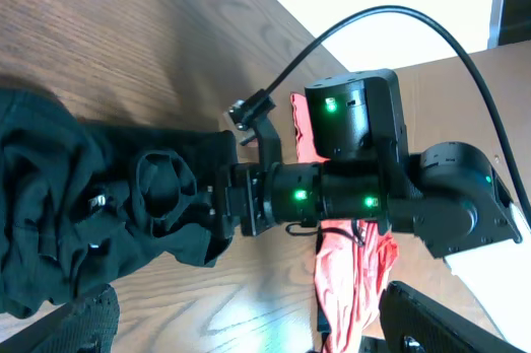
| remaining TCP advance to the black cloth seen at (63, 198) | 16.4 cm. |
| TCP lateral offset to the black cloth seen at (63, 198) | Left: 15.2 cm. |
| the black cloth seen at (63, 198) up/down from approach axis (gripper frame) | Down: 5.7 cm. |
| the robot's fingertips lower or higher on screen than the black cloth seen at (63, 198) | Lower. |
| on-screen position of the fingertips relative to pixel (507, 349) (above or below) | Above. |
